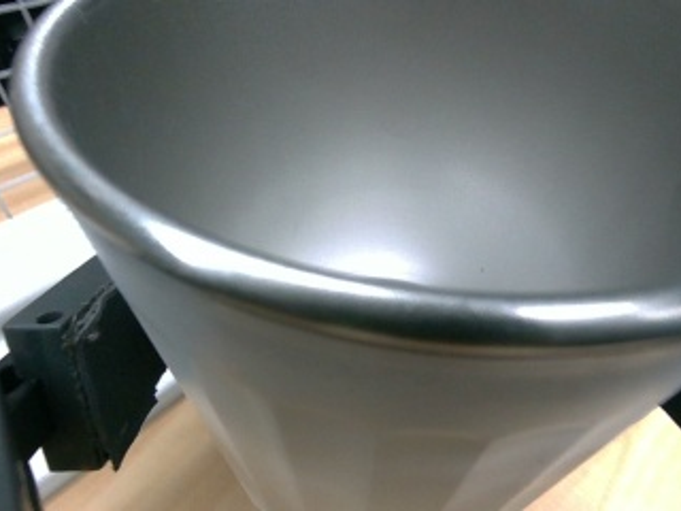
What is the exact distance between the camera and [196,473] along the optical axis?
169 millimetres

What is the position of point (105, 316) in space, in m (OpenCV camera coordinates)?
(-0.036, 0.009, 0.073)

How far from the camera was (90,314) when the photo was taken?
0.233 feet

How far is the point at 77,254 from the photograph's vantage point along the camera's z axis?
0.775 ft

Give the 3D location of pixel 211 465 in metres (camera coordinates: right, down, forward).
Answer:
(-0.047, 0.077, 0.171)

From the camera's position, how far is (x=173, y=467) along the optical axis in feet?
0.562

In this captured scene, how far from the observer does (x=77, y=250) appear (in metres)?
0.239

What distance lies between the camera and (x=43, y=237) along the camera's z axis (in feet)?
0.807

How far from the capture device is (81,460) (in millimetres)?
74

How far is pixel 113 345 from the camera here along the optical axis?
0.246 ft

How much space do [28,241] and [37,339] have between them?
0.694 ft

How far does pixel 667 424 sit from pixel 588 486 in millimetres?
47

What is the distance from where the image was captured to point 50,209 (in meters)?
0.264

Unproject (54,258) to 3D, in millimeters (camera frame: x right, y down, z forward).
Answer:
(-141, 2, 234)

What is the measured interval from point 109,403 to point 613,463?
6.88 inches
